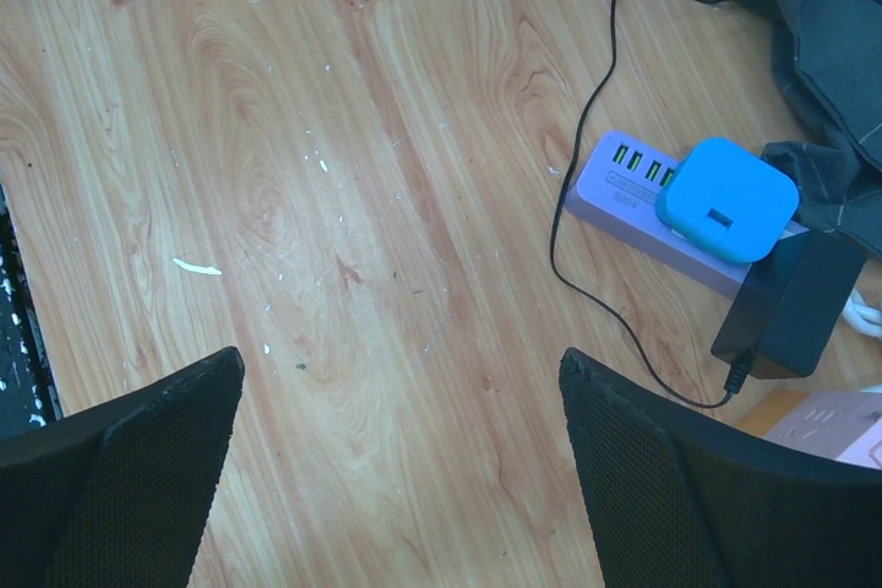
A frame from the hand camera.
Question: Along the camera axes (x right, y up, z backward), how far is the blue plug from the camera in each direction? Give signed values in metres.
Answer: (0.173, 0.051, -0.292)

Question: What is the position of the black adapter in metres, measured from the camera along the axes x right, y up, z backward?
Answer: (0.187, 0.003, -0.259)

